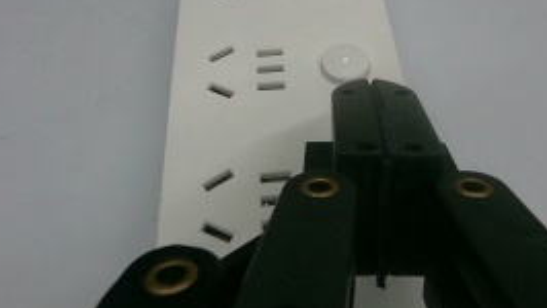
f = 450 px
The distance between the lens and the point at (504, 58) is 17.1 centimeters.
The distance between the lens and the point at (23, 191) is 15.4 centimeters.
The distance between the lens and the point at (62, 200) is 15.2 centimeters.
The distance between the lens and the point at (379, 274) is 8.4 centimeters.
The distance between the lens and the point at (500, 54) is 17.2 centimeters.
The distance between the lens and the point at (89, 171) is 15.6 centimeters.
